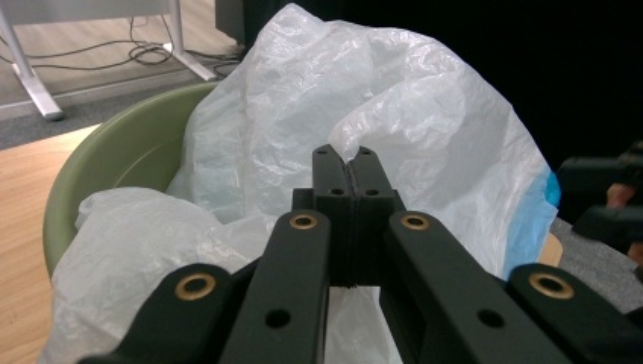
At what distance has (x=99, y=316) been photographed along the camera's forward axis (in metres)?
0.095

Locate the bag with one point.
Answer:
(395, 97)

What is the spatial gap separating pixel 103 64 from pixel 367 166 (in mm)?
2125

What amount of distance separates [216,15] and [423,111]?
88.03 inches

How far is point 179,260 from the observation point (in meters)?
0.107

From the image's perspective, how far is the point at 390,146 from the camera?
0.144m

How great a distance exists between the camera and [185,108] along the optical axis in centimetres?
22.7

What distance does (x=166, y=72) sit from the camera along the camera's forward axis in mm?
1814

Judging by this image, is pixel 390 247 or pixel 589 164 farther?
pixel 589 164

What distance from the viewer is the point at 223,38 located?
7.381ft

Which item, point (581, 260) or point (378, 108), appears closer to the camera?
point (378, 108)

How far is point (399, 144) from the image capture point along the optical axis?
5.71 inches

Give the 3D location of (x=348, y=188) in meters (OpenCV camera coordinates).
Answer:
(0.007, 0.002, 0.092)

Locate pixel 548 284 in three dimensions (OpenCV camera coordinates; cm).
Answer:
(4.2, 1.9, 6.0)

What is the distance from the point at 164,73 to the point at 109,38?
20.59 inches

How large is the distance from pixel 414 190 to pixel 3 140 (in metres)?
1.698

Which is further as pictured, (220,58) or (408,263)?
(220,58)

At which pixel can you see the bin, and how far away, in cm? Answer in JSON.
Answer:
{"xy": [114, 143], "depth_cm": 18.4}

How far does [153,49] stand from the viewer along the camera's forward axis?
6.421ft
